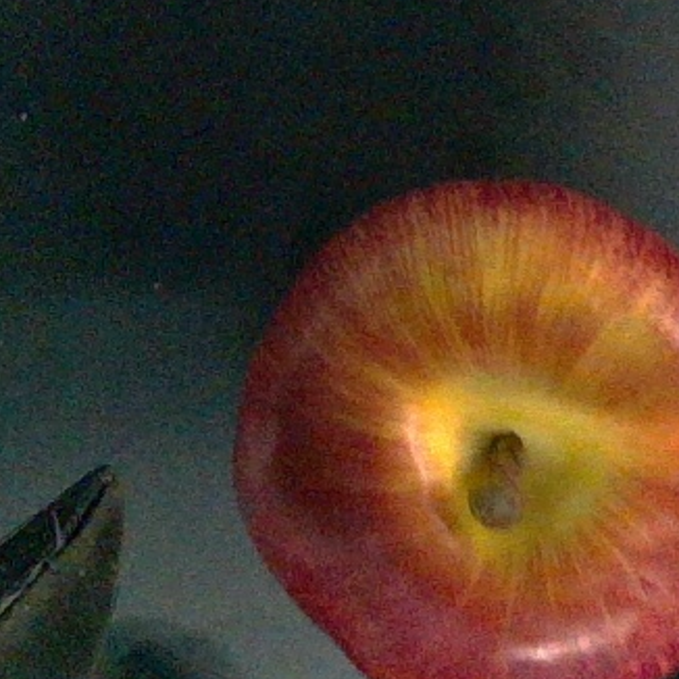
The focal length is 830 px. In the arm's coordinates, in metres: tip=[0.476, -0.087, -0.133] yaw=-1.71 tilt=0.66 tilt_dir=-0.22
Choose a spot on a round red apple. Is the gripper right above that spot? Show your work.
Round red apple: pixel (503, 440)
Where the gripper would land: (461, 502)
Offset right in the picture ~ 0.005 m
Offset up in the picture ~ 0.008 m
Picture right, in the arm's axes = (cos(yaw), sin(yaw)) = (cos(-1.71), sin(-1.71)) = (-0.139, -0.990)
Picture up, in the arm's axes = (-sin(yaw), cos(yaw)) = (0.990, -0.139)
Move = offset right * picture right + offset up * picture up = 0.005 * (-0.139, -0.990) + 0.008 * (0.990, -0.139) = (0.007, -0.006) m
Target = tip + move = (0.476, -0.087) + (0.007, -0.006) = (0.483, -0.093) m
Length of the move = sqrt(0.007**2 + (-0.006)**2) = 0.009 m
Lined up (within 0.02 m)? 0.009 < 0.02, so yes
